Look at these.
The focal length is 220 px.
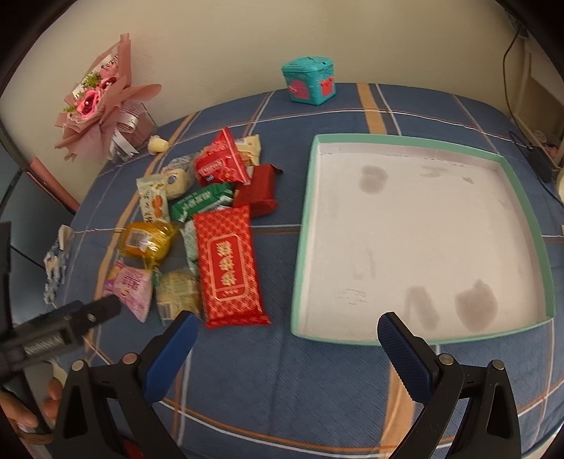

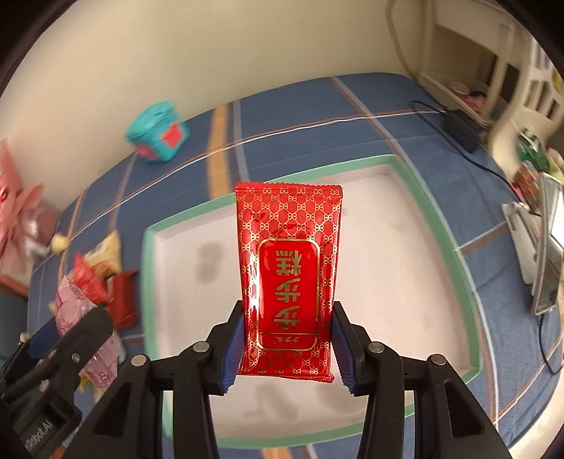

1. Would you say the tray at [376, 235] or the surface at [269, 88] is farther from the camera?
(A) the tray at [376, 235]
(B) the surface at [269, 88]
B
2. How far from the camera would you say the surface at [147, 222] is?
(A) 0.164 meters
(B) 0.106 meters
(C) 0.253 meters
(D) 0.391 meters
C
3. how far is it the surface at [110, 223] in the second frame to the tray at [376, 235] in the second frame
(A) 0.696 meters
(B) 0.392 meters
B
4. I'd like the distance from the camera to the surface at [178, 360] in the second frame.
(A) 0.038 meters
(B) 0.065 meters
B
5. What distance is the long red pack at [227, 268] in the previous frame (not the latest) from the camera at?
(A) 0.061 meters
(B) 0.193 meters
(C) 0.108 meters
B
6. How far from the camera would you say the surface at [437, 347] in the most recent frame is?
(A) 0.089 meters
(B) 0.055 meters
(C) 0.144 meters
C
